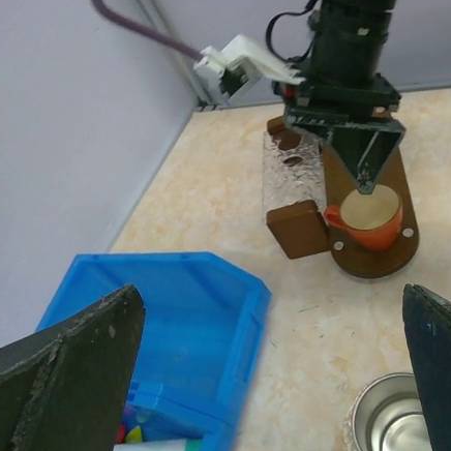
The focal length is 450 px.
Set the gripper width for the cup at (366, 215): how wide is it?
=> roughly 2.6 inches
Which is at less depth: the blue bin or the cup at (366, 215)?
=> the cup
